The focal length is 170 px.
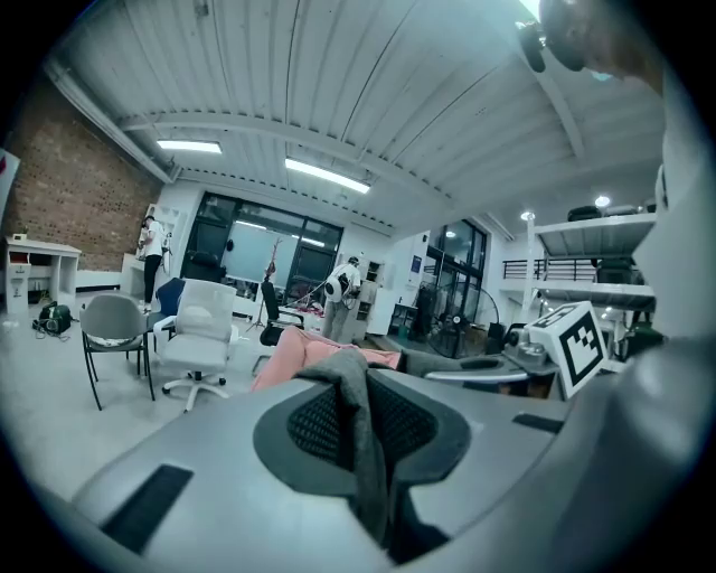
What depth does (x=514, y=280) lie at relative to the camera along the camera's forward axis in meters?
5.53

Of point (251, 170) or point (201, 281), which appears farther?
point (251, 170)

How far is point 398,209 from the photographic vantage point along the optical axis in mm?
3286

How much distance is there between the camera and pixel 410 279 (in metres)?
4.53

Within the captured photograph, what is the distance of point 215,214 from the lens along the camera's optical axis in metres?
3.13

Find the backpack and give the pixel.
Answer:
[359,413]

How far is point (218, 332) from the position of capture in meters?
1.16

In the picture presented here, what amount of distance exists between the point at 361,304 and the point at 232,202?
12.985 ft

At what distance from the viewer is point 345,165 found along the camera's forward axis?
2.28m

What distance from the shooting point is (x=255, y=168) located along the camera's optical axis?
2.57 meters

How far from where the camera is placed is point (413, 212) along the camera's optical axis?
3204mm

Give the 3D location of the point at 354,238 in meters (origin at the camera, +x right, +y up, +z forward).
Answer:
(-0.081, 1.158, 4.041)

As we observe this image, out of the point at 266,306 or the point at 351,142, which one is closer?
the point at 266,306

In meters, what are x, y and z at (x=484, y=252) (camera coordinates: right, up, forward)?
(5.339, 1.418, 6.030)

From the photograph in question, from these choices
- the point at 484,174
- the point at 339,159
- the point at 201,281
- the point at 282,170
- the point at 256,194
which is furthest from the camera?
the point at 256,194

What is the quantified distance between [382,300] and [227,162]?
431.1 cm

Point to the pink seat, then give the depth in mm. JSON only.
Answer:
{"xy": [303, 353], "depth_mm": 726}

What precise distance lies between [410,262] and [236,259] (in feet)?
14.44

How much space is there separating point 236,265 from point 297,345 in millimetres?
3785
